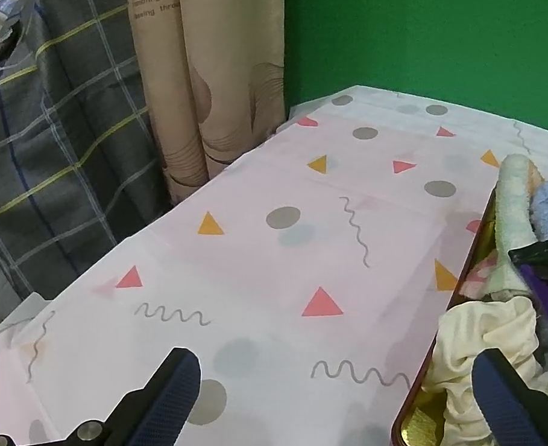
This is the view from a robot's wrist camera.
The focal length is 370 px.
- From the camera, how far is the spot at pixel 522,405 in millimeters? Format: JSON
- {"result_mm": 67}
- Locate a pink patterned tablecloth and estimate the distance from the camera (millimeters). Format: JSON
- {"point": [248, 274], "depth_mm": 293}
